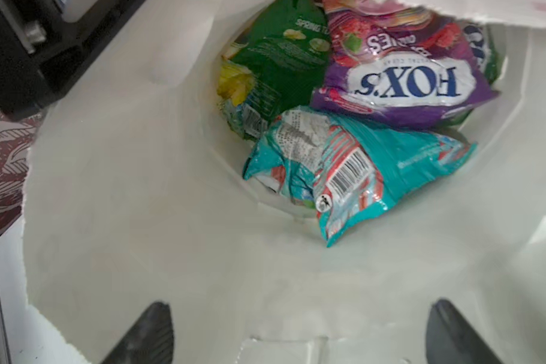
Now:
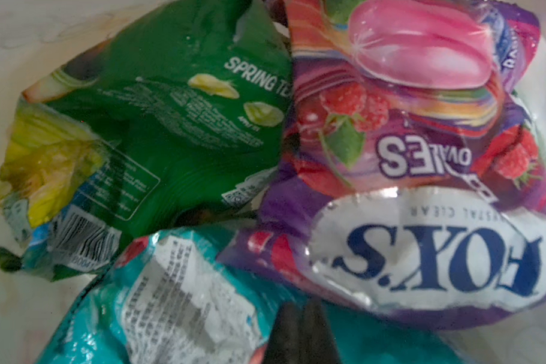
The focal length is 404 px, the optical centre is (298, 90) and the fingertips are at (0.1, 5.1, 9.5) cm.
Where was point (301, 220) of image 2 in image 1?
[340, 81]
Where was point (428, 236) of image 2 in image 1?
[391, 71]
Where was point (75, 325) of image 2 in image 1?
[255, 142]
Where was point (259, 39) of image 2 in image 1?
[308, 9]
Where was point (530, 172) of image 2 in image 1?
[454, 41]
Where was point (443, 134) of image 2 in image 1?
[401, 31]
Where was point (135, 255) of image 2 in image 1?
[276, 121]
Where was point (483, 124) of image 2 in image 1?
[421, 23]
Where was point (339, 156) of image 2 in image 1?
[351, 49]
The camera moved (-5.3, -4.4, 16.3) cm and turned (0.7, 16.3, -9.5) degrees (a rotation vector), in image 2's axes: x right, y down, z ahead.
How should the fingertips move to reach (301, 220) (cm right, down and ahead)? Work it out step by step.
In image 1: (340, 81)
Lens distortion: small
Corrected for the turn = (340, 81) rotated by (-0.7, -16.3, 9.5) degrees = (225, 83)
Disparity in y = 83 - 220 = -137 px
Pixels from centre = 83 - 90 = -7 px
Depth = (focal length * move down - pixels from centre * move ahead) / disparity = (404 * (-4.4) - (-7) * 16.3) / (-137) = (-1777.6 - (-114.1)) / (-137) = -1663.5 / (-137) = 12.1 cm
Right of the camera ~ 0.1 cm
Down from the camera ~ 3.7 cm
Offset = (right, down, depth) - fingertips = (0.1, 3.7, 12.1) - (0.1, 5.1, 9.5) = (0.0, -1.4, 2.6) cm
Between the fingers? no
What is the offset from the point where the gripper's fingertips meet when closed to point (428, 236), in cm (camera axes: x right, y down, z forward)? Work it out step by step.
In image 1: (391, 71)
Lens distortion: small, but non-square pixels can throw off triangulation
Depth ~ 12.2 cm
Right of the camera ~ 3.9 cm
Down from the camera ~ 4.1 cm
Offset = (right, down, depth) - fingertips = (3.9, 4.1, 12.2) - (0.1, 5.1, 9.5) = (3.8, -1.0, 2.7) cm
Between the fingers? no
